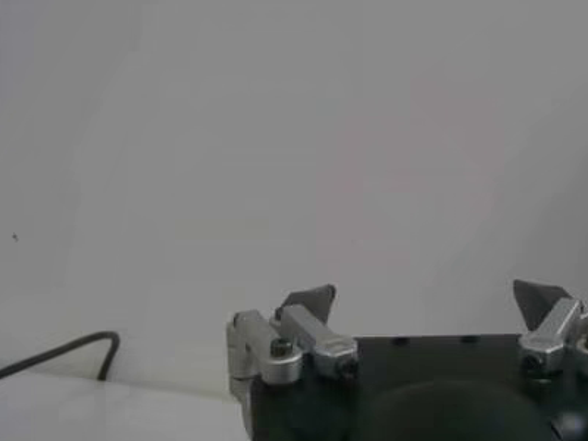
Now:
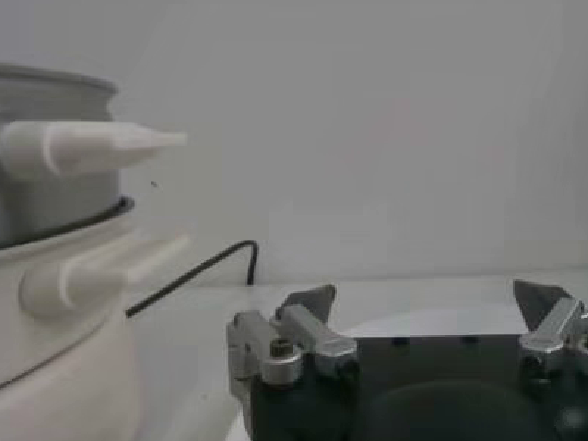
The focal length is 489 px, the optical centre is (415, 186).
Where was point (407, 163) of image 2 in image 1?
[320, 275]
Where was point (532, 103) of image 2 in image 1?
[472, 237]
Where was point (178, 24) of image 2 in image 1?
[94, 67]
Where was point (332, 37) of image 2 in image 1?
[266, 119]
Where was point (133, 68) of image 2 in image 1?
[27, 103]
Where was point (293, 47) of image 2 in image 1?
[219, 121]
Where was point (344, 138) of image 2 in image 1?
[254, 233]
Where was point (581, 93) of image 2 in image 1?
[526, 236]
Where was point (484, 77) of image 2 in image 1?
[425, 197]
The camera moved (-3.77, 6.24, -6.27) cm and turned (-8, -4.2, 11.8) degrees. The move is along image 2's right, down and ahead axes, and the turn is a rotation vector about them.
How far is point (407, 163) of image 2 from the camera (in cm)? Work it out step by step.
Match in image 1: (320, 275)
Lens distortion: small
Without the rotation = (320, 275) rotated by (8, 4.2, -11.8) degrees = (371, 219)
Shift in y = 219 - 163 = 56 px
Pixels from centre = 219 - 186 = 33 px
Depth = (focal length · move down - pixels from centre · move ahead) / shift = (489 · 6.24 - 33 · (-6.27)) / 56 = (3051.36 - (-206.91)) / 56 = 3258.27 / 56 = 58.2 cm
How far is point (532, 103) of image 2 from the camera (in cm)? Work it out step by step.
Match in image 1: (472, 237)
Lens distortion: small
Without the rotation = (472, 237) rotated by (8, 4.2, -11.8) degrees = (511, 153)
Shift in y = 153 - 103 = 50 px
Pixels from centre = 153 - 186 = -33 px
Depth = (focal length · move down - pixels from centre · move ahead) / shift = (489 · 6.24 - (-33) · (-6.27)) / 50 = (3051.36 - 206.91) / 50 = 2844.45 / 50 = 56.9 cm
